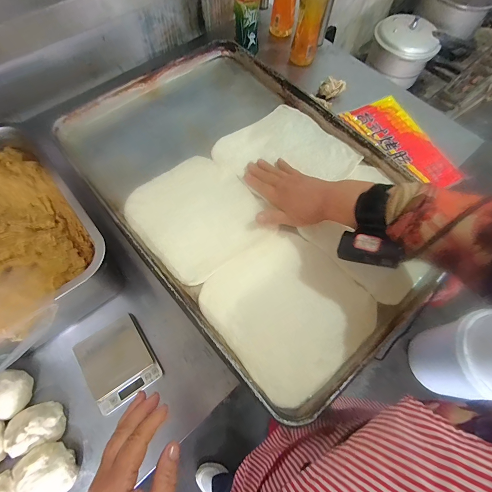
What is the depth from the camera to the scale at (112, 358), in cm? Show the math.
Edges: (86, 384), (150, 345)
True size across the line of sight ~ 12.3 cm
Apparent size = sqrt((150 - 86)**2 + (384 - 345)**2) = 75 px
Focal length ~ 280 px
Distance = focal length * true size / apparent size = 280 * 12.3 / 75 = 45.9 cm
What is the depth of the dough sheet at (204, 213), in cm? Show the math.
Edges: (151, 251), (242, 181)
True size across the line of sight ~ 18.1 cm
Apparent size = sqrt((242 - 151)**2 + (251 - 181)**2) = 115 px
Distance = focal length * true size / apparent size = 280 * 18.1 / 115 = 44.1 cm
